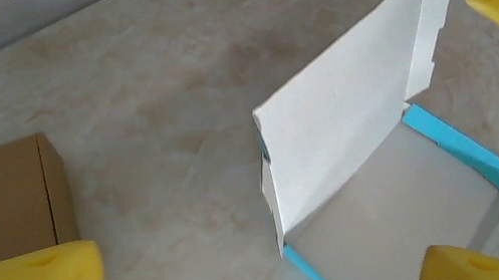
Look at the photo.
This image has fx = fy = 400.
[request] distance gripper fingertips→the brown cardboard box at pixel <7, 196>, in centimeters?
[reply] 30cm
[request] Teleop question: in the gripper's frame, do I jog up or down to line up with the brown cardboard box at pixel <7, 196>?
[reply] down
